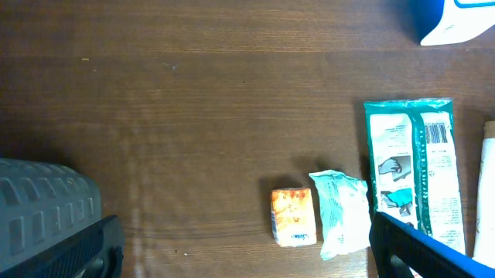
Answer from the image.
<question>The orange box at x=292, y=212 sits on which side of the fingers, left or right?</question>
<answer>right</answer>
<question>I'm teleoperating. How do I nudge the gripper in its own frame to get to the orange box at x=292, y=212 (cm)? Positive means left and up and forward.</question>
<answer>(-6.0, -16.3, 18.7)</answer>
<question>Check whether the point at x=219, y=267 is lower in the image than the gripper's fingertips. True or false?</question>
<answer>true</answer>
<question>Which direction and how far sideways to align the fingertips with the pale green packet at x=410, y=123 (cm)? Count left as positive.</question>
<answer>-23.6</answer>
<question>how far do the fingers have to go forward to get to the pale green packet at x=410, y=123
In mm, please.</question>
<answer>266</answer>
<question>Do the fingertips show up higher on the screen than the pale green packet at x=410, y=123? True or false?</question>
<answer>false</answer>
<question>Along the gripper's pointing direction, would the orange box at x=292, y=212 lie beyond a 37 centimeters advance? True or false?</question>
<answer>false</answer>
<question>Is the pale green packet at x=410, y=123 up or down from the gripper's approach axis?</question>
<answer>down</answer>
